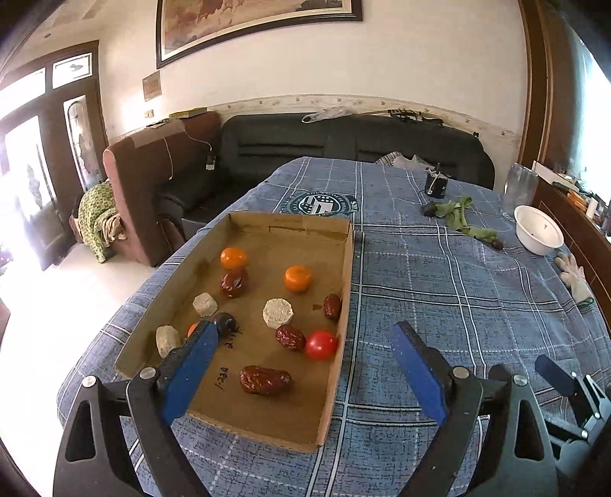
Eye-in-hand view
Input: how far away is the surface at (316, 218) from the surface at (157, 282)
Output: 253 millimetres
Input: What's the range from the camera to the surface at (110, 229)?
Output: 1267 millimetres
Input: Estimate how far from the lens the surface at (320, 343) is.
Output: 198 millimetres
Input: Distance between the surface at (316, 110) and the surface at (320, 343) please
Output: 1606 millimetres
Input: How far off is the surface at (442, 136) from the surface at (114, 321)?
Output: 1559 millimetres
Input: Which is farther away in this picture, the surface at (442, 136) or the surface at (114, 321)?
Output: the surface at (442, 136)
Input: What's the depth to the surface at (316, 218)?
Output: 352 millimetres
